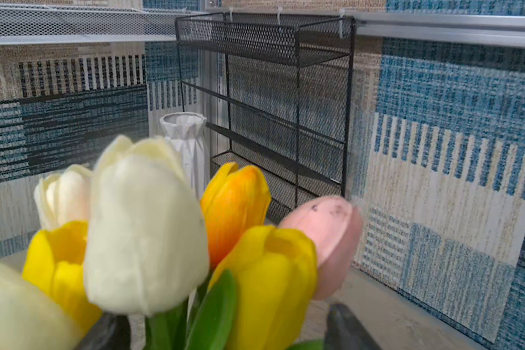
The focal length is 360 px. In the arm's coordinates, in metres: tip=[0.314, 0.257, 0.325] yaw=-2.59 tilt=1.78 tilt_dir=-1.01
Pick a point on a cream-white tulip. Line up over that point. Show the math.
Cream-white tulip: pixel (146, 252)
Going straight down, the gripper lands at: (223, 329)
Offset right in the picture ≈ -0.019 m
Offset up in the picture ≈ -0.004 m
Picture right, in the arm's axes = (cos(yaw), sin(yaw)) = (cos(-2.59), sin(-2.59)) = (-0.852, -0.524)
Picture up, in the arm's axes = (-sin(yaw), cos(yaw)) = (0.524, -0.852)
Move = offset right × picture right + offset up × picture up = -0.019 × (-0.852, -0.524) + (-0.004) × (0.524, -0.852) = (0.014, 0.013) m
New position = tip + move = (0.314, 0.257) + (0.014, 0.013) = (0.328, 0.270) m
Distance to move = √(0.014² + 0.013²) = 0.019 m
Lined up already (within 0.02 m)? 0.019 < 0.02, so yes
